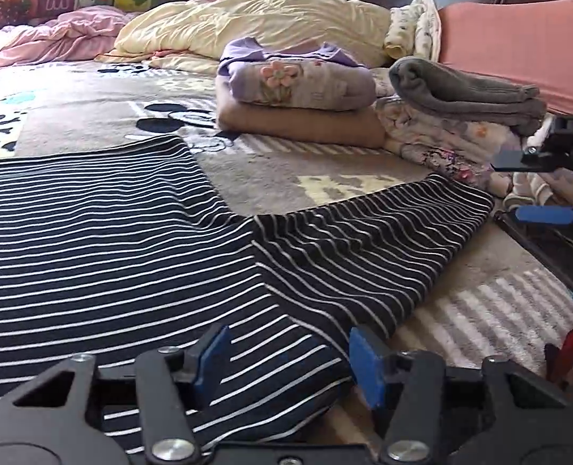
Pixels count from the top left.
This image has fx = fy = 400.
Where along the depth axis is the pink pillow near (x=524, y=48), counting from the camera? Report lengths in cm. 78.6 cm or so.
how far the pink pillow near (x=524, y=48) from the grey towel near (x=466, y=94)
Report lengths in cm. Approximately 54.1 cm.
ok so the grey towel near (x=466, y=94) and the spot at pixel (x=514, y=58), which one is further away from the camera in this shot That's the spot at pixel (x=514, y=58).
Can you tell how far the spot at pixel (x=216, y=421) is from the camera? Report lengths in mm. The camera is 149 mm from the spot at pixel (x=216, y=421).
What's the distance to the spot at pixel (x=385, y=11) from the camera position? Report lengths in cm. About 108.7 cm from the camera.
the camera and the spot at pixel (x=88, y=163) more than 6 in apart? Yes
